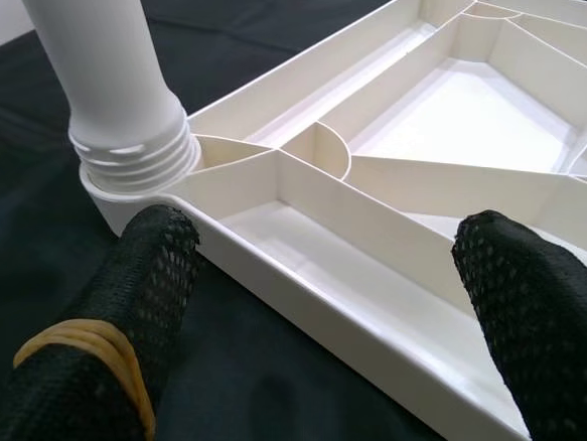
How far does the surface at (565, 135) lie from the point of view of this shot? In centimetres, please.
27.0 centimetres

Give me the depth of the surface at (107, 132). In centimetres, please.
16.4 centimetres

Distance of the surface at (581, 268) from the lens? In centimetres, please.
7.1 centimetres

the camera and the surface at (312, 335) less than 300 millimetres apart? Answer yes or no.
yes

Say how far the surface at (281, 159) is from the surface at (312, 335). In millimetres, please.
87 millimetres

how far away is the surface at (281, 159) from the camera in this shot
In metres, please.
0.205 metres

